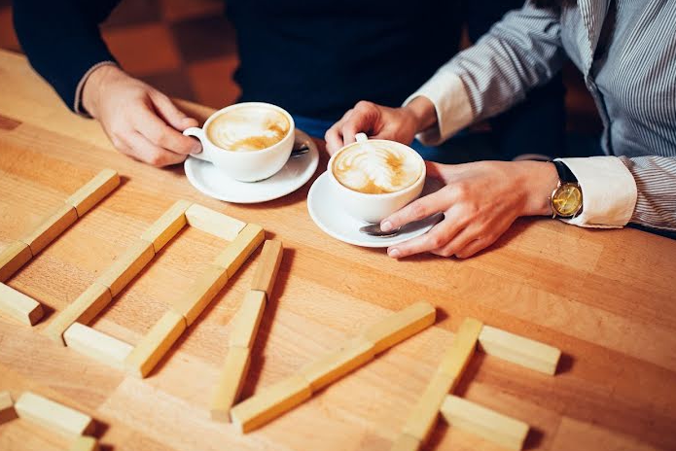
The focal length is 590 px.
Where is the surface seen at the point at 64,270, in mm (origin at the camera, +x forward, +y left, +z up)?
(954, 455, -75)

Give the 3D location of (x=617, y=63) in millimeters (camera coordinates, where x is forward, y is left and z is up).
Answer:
(1219, -550, 319)

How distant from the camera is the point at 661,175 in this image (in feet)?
3.44

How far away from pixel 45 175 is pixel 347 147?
0.59 m

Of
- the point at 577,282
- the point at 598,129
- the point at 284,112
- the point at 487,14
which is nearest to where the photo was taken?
the point at 577,282

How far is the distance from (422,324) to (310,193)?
0.32m

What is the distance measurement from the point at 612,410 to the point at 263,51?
3.84ft

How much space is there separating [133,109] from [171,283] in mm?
385

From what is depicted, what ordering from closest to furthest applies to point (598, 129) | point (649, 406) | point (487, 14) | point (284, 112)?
point (649, 406) < point (284, 112) < point (487, 14) < point (598, 129)

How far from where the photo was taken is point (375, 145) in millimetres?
1044

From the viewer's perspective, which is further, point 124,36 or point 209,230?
point 124,36

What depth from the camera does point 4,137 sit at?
3.93 feet

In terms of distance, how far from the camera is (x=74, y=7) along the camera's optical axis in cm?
133

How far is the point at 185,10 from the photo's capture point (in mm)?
3702

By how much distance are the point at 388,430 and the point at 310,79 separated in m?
1.00

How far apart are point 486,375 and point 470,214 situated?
0.87ft

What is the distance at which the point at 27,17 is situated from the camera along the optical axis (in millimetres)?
1310

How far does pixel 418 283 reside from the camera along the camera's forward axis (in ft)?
3.10

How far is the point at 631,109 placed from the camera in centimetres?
125

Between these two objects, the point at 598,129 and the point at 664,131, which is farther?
the point at 598,129

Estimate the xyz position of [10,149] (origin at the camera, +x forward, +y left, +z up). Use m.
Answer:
(1.17, 0.67, 0.16)

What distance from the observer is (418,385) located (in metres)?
0.81

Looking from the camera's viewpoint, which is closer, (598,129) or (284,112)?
(284,112)
